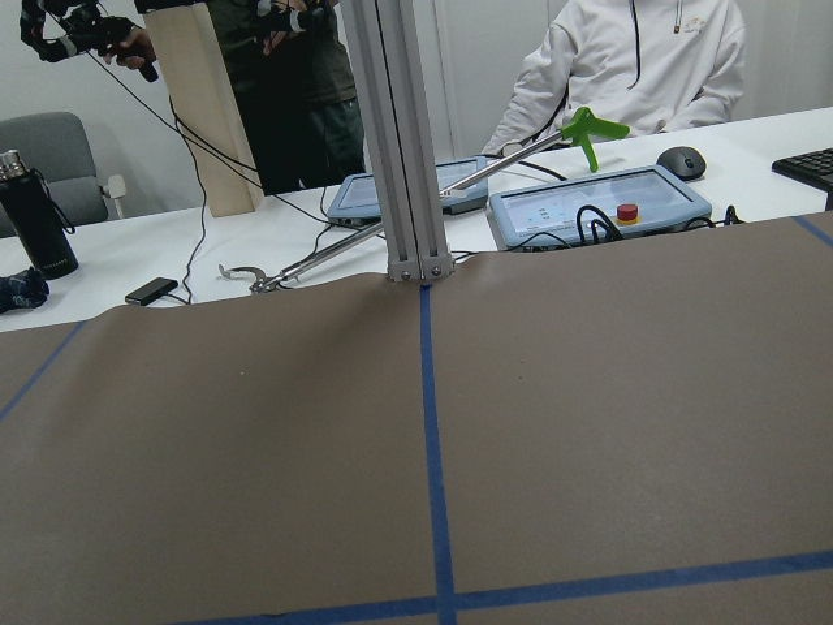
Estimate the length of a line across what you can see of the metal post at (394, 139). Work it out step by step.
Real size ≈ 5.9 cm
Endpoints: (368, 144), (429, 134)
Size in pixels = √((429 - 368)² + (144 - 134)²) = 62 px
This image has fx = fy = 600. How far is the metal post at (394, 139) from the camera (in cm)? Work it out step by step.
Distance from the camera = focal length · real size / size in pixels = 600 · 5.9 / 62 = 57.1 cm
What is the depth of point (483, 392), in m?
0.470
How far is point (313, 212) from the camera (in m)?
1.199
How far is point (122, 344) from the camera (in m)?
0.634
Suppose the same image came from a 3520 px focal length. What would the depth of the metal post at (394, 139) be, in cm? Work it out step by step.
Distance from the camera = focal length · real size / size in pixels = 3520 · 5.9 / 62 = 335.0 cm
